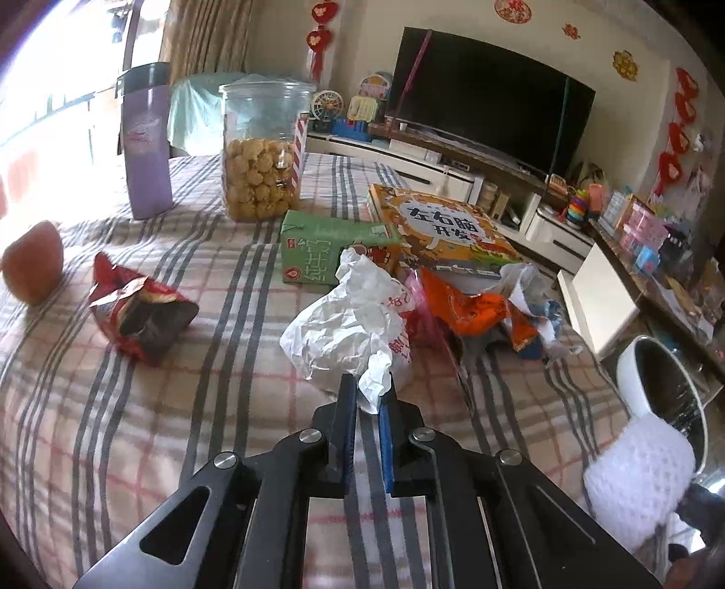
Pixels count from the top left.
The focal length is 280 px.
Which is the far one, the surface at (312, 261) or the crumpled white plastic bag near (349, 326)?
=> the surface at (312, 261)
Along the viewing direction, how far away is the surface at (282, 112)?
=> 8.6 inches
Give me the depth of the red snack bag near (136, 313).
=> 4.5 inches
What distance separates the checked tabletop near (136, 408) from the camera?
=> 4.4 inches
